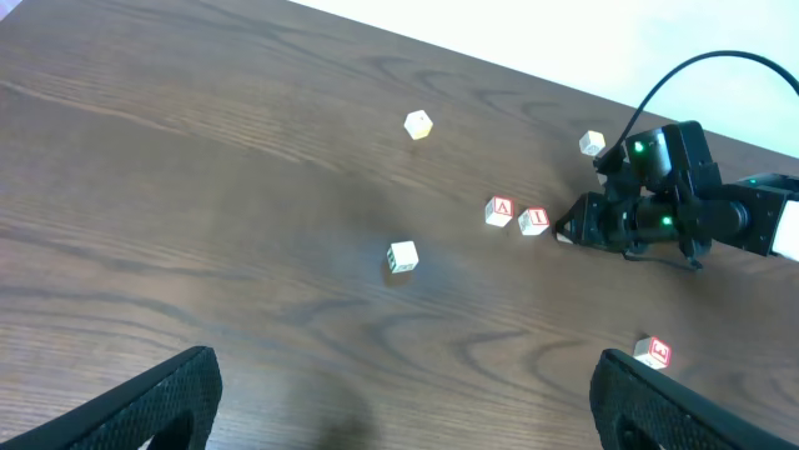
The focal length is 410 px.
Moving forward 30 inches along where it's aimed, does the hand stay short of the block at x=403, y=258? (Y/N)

N

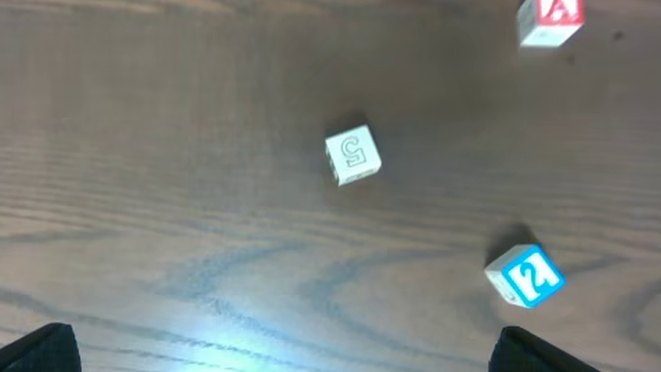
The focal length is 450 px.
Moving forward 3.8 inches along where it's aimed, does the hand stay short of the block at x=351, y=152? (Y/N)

Y

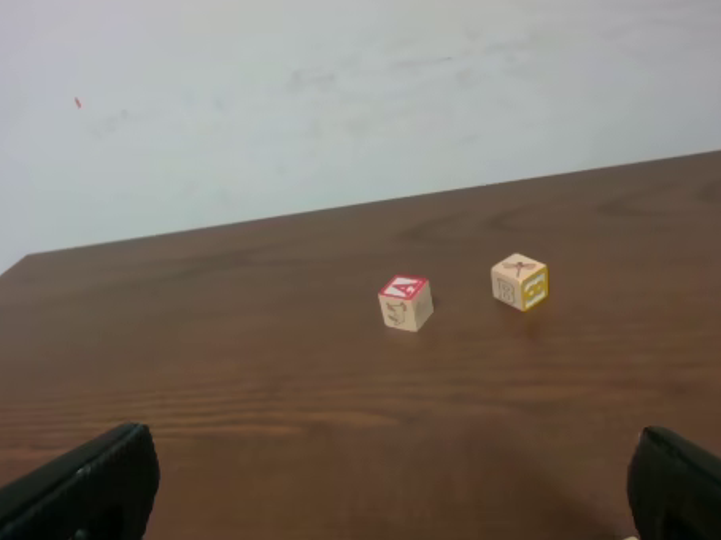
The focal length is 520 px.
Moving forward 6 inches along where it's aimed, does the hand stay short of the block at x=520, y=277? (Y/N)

Y

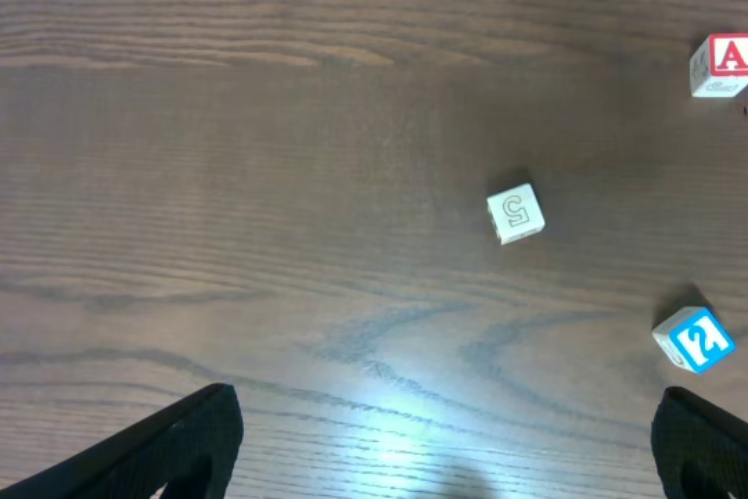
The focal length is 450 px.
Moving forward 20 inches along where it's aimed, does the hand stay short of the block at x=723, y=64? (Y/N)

N

